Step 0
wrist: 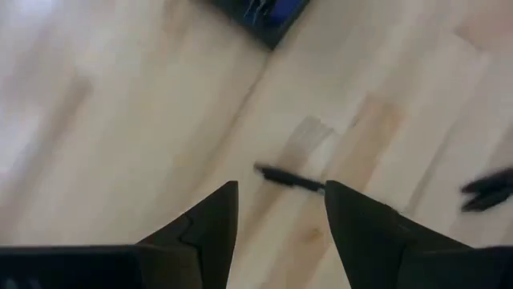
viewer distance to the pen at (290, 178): 10.5 in.
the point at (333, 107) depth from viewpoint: 10.5 in.
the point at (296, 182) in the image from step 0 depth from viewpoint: 10.5 in.
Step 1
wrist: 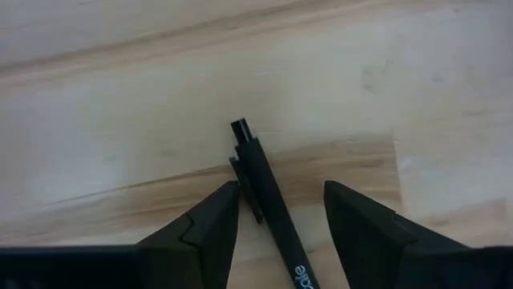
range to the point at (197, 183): 4.5 in.
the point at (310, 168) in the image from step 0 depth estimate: 10.5 in.
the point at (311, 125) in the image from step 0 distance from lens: 10.5 in.
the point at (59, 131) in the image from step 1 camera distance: 4.2 in.
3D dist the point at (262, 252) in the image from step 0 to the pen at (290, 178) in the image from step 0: 3.2 in.
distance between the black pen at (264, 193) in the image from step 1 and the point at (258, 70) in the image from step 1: 2.0 in.
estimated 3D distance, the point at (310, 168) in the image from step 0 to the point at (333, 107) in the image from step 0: 2.6 in.
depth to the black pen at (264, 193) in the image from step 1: 4.4 in.
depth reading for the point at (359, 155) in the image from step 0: 10.5 in.
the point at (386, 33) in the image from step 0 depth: 10.2 in.
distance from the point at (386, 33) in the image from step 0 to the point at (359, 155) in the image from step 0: 4.9 in.
